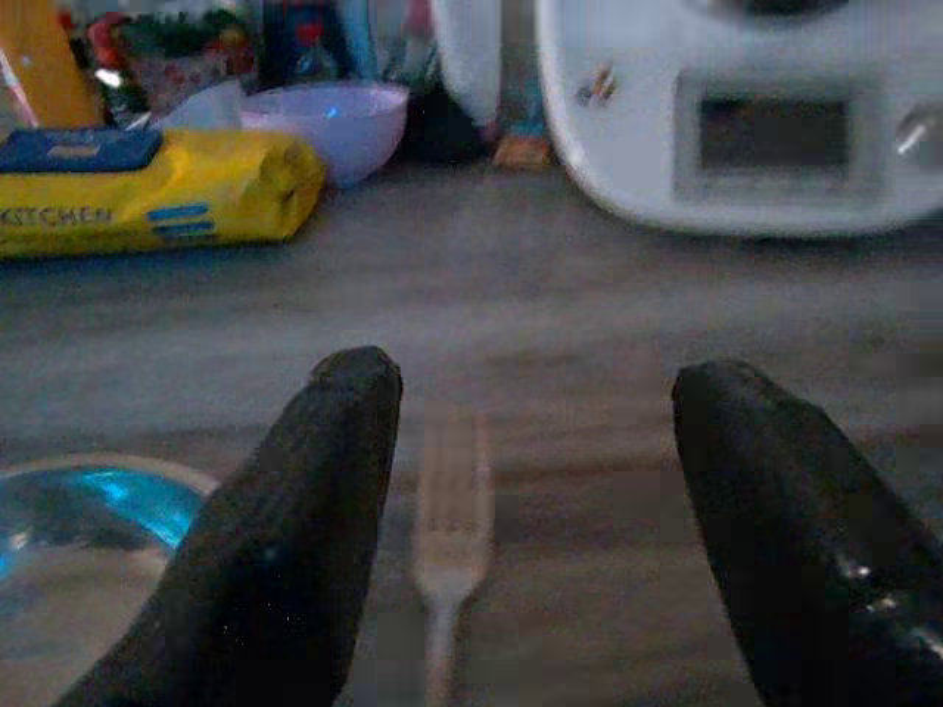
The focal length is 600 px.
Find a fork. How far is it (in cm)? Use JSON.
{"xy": [457, 492], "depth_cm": 21.4}
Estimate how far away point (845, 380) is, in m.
0.264
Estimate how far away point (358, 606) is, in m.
0.078
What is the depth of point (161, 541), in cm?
17.9
